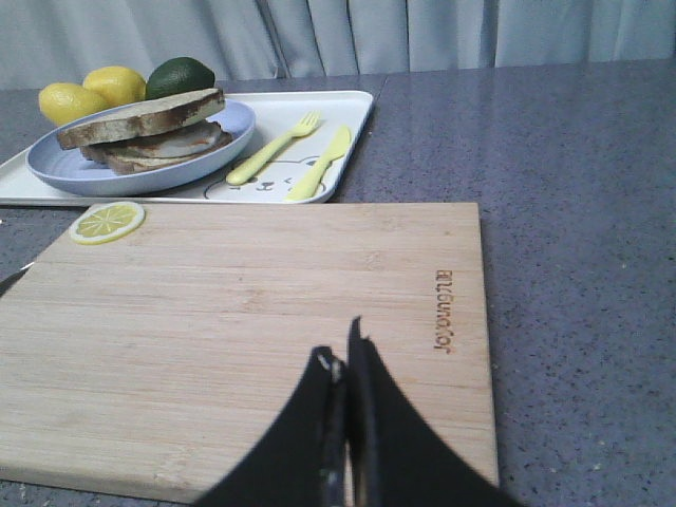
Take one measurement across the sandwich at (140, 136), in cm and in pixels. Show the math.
Physical size ≈ 13.3 cm
Opposite edges: (80, 149), (214, 121)
Size in pixels = sqrt((214 - 80)^2 + (149 - 121)^2) = 137 px
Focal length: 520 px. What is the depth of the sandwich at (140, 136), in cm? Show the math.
Distance = focal length * physical size / size in pixels = 520 * 13.3 / 137 = 50.5 cm
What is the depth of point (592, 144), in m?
0.487
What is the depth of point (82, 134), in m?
0.493
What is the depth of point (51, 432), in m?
0.265
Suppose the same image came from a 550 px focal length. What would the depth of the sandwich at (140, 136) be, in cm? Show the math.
Distance = focal length * physical size / size in pixels = 550 * 13.3 / 137 = 53.4 cm
